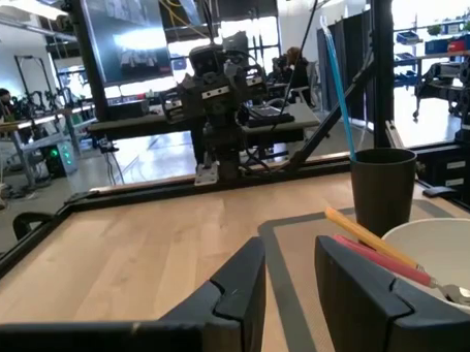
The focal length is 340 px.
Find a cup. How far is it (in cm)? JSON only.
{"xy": [384, 165], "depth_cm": 36.8}
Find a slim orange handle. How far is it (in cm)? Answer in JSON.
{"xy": [337, 217], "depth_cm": 30.6}
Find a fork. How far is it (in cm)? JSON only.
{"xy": [458, 294], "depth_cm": 31.4}
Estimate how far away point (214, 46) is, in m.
0.58
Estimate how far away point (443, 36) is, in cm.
458.7
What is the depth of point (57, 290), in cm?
44.9
